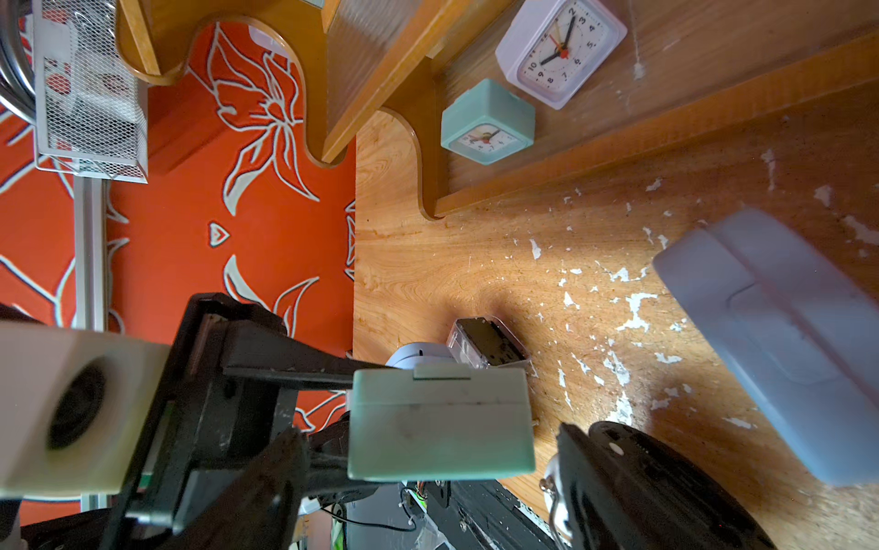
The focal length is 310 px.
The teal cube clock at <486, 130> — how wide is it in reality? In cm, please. 7.4
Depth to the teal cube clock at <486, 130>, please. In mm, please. 250
